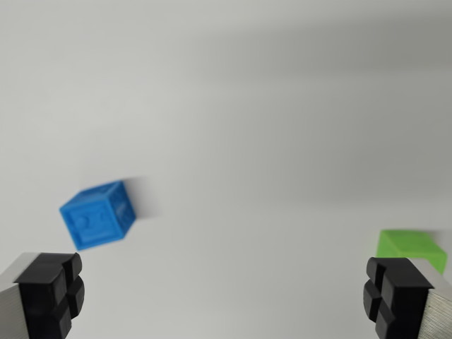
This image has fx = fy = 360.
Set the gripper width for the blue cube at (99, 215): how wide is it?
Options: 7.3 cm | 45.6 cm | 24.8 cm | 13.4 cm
7.3 cm
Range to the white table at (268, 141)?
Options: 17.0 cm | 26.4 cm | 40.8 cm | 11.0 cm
40.8 cm
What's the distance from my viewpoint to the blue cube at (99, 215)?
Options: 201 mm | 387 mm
387 mm
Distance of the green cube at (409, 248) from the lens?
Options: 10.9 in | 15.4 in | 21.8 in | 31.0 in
15.4 in
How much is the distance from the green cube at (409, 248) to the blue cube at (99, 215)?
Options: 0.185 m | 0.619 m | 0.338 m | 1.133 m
0.338 m
